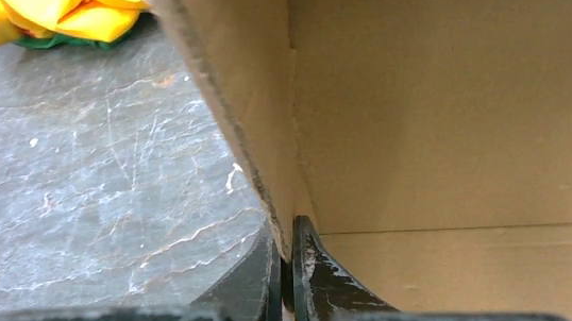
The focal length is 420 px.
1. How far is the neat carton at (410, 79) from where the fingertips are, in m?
0.067
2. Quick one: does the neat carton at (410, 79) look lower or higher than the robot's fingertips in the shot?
higher
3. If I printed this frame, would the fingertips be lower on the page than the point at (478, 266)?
no
